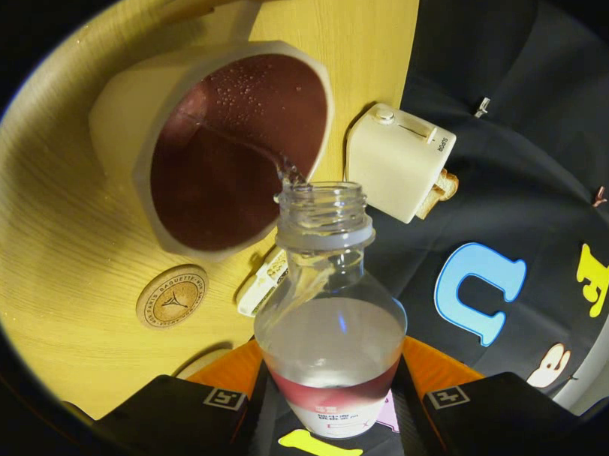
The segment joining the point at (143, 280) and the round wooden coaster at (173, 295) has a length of 5 cm.
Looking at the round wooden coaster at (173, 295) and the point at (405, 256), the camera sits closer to the round wooden coaster at (173, 295).
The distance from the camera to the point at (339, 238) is 8 cm.
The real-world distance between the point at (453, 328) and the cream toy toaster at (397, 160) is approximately 55 cm.
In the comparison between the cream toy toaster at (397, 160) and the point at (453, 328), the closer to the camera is the cream toy toaster at (397, 160).
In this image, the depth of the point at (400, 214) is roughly 44 cm.
